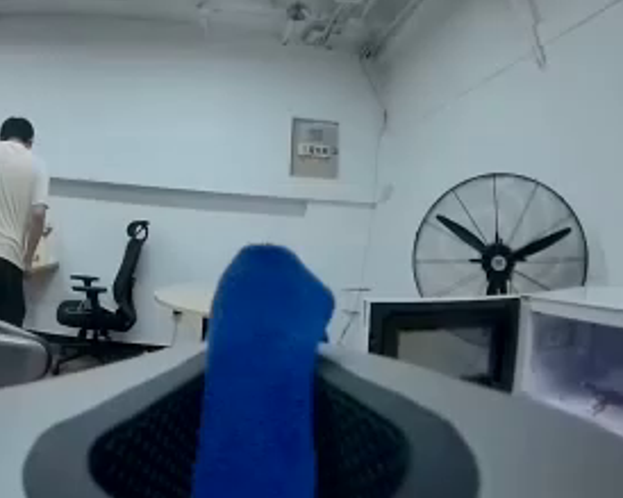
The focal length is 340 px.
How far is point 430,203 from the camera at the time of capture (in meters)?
2.557

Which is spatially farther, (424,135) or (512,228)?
(424,135)

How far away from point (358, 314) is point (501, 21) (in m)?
2.618

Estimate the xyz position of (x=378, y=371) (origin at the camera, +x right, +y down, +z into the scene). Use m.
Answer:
(0.018, 0.034, 0.095)

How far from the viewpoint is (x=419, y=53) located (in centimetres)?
256.1

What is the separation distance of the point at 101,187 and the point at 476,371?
293.0 centimetres

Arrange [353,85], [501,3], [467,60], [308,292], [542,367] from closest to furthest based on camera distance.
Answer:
1. [308,292]
2. [542,367]
3. [501,3]
4. [467,60]
5. [353,85]

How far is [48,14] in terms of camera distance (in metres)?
2.163

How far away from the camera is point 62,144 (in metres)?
2.381

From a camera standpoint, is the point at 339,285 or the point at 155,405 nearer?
the point at 155,405

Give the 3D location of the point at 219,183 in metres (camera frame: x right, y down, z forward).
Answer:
(-0.788, -0.556, 2.838)

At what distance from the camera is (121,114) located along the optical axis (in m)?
2.512

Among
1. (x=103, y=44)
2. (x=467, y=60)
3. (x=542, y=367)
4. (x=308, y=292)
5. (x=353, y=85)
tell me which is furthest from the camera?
(x=353, y=85)

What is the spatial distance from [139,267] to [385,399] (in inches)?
119.69

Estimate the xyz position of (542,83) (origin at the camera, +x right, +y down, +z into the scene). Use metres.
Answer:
(1.244, -0.800, 1.535)

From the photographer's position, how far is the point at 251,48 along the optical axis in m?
2.808

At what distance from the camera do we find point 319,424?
0.334 ft

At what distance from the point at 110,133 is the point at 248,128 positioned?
123.9 cm

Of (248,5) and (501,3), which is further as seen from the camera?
(248,5)

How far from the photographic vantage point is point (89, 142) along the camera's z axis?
245.4 centimetres

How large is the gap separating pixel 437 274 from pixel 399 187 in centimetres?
150.1

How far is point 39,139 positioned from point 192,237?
5.391 feet

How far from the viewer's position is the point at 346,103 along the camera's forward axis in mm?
3146
